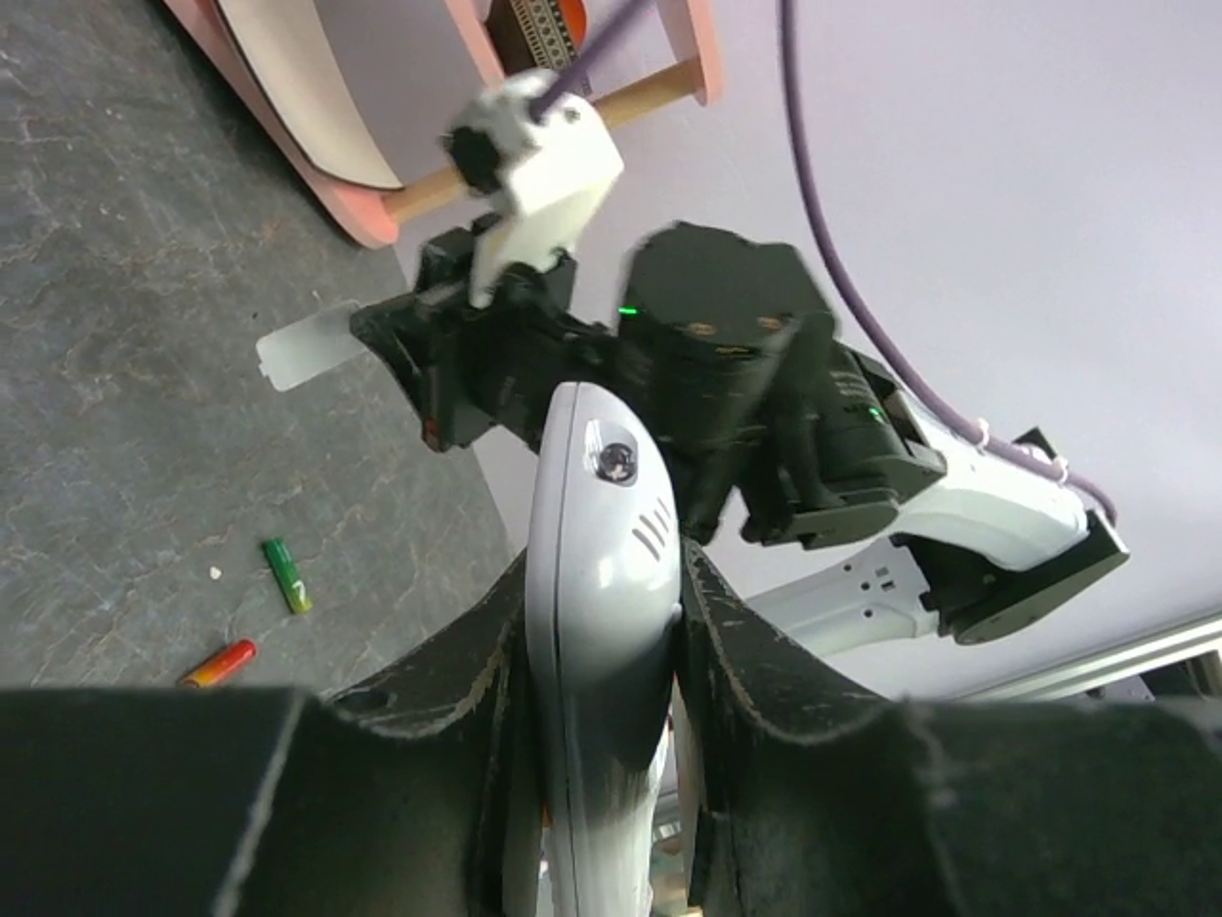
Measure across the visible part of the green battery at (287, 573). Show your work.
Real size ≈ 4.2 cm
Edges: (271, 539), (304, 610)
Size in pixels = √((304 - 271)² + (610 - 539)²) = 78 px
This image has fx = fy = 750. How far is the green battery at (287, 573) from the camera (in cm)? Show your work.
Distance = focal length · real size / size in pixels = 750 · 4.2 / 78 = 40.4 cm
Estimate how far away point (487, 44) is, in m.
0.559
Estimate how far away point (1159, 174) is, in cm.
76.7
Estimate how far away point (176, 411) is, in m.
0.373
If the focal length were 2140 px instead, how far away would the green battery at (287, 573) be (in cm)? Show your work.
Distance = focal length · real size / size in pixels = 2140 · 4.2 / 78 = 115.2 cm
